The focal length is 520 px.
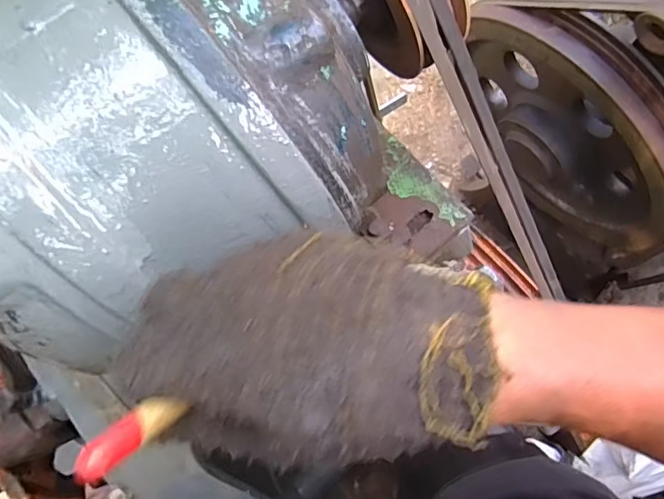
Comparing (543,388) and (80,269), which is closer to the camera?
(543,388)

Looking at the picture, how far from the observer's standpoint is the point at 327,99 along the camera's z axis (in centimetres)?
30.1

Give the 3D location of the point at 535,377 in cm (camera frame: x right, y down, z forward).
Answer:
(8.3, 5.2, 20.9)

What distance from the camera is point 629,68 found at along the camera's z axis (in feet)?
2.817

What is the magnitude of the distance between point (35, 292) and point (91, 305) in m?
0.024

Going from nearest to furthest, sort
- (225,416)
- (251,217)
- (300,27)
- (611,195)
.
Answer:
(225,416) < (300,27) < (251,217) < (611,195)

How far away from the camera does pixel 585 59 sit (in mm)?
878

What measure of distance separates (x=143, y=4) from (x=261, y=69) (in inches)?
2.37

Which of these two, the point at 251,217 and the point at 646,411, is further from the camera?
the point at 251,217

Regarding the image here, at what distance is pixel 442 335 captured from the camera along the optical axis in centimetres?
20.0

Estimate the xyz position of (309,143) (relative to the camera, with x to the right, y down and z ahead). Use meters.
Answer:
(-0.011, -0.060, 0.297)

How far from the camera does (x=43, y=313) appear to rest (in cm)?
29.5

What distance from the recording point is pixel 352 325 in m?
0.202

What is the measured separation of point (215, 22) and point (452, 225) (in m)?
0.292

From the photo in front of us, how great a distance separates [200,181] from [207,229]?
0.096 feet

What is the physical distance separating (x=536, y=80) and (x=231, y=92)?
1.001m

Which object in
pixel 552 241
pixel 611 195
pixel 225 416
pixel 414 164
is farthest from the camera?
pixel 552 241

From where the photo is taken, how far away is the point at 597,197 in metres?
1.254

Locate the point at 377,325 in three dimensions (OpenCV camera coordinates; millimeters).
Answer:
(19, 28, 203)

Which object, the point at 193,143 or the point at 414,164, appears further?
the point at 414,164

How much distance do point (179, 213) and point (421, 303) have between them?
14.6 centimetres

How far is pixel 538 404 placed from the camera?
0.208 metres

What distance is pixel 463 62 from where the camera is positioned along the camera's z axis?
38.6 centimetres
